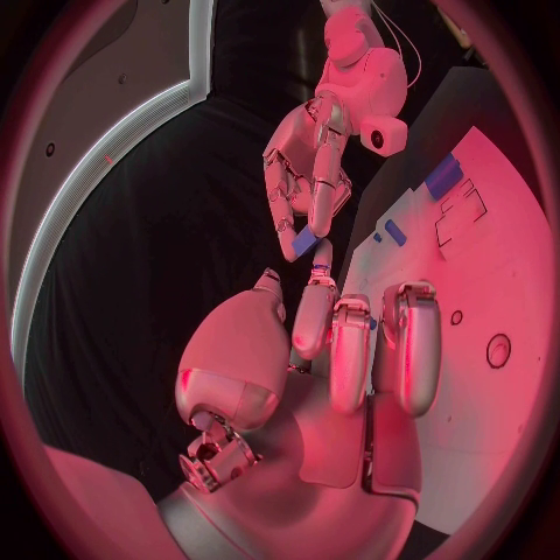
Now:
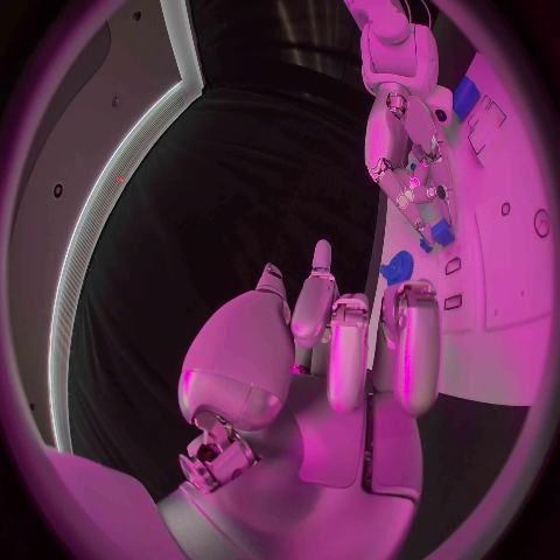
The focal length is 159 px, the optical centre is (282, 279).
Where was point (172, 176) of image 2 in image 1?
[157, 174]
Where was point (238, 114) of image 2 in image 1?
[233, 130]
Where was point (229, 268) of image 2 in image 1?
[194, 286]
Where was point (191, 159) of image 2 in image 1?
[179, 162]
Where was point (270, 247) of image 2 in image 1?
[236, 274]
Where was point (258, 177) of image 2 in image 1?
[238, 201]
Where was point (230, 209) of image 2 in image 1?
[205, 225]
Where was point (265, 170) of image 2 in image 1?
[246, 195]
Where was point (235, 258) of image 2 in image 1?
[201, 276]
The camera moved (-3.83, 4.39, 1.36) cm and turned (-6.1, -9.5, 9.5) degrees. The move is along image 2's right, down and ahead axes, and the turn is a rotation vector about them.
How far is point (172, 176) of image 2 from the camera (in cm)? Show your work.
Same point in image 1: (157, 174)
Lens distortion: too large to triangulate
Depth ≈ 80.6 cm
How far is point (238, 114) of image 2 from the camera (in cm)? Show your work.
Same point in image 1: (233, 130)
Lens distortion: too large to triangulate
Depth ≈ 88.9 cm
